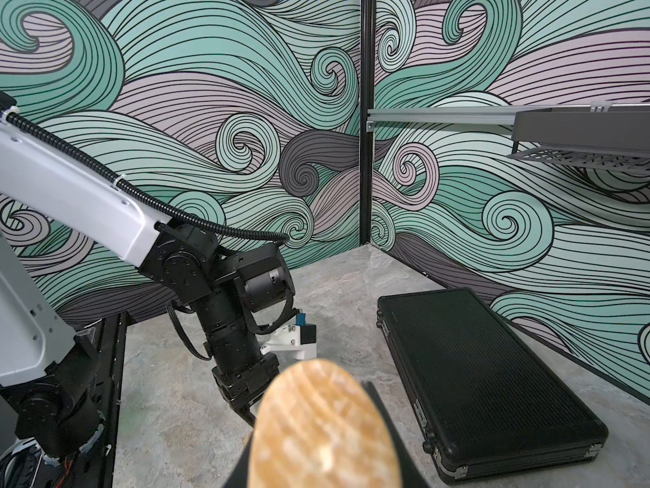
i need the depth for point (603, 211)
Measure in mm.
That's 473 millimeters.
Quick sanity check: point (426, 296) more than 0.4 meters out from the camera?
Yes.
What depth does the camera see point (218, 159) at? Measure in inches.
Roughly 26.7 inches.
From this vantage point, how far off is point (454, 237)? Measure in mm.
Its depth is about 729 millimeters.
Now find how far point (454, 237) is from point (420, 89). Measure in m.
Best guess: 0.366 meters.
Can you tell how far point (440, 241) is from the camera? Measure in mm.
Depth: 766 millimeters.
